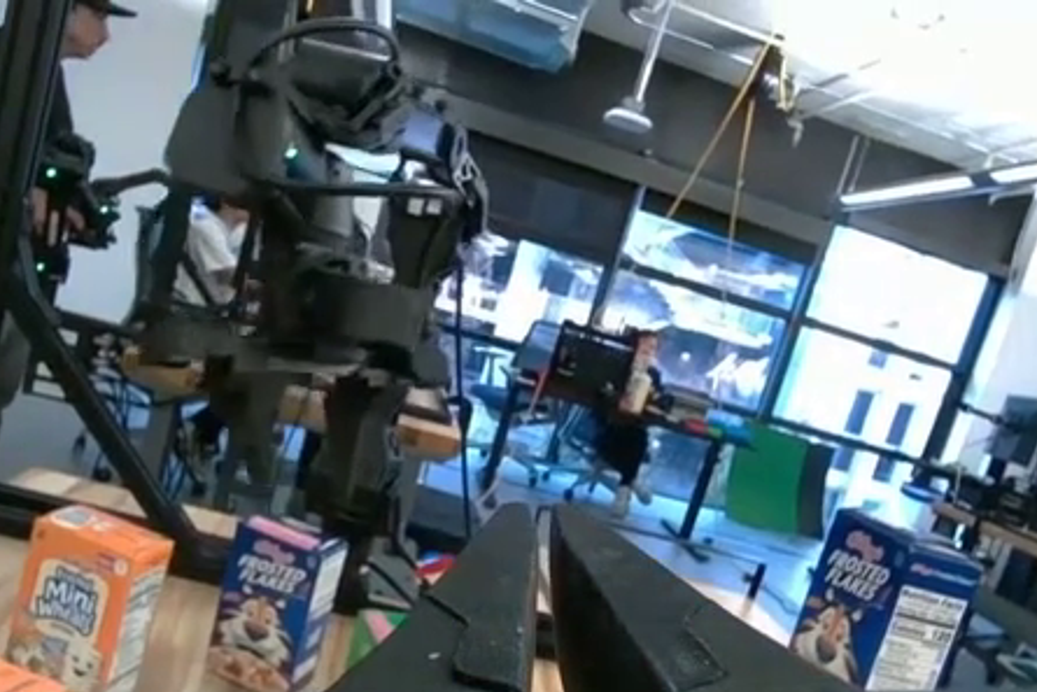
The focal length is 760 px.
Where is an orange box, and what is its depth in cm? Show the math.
Location: (99, 560)
Edges: (21, 584), (151, 619)
Size in the image = √((151 - 21)² + (619 - 584)²) = 135 px
True size ≈ 8.1 cm
Distance = focal length × true size / size in the image = 760 × 8.1 / 135 = 45.6 cm
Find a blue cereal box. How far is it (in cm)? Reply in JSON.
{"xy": [896, 581], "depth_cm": 38.2}
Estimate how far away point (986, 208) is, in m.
4.85
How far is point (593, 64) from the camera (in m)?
4.54
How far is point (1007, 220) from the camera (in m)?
4.87
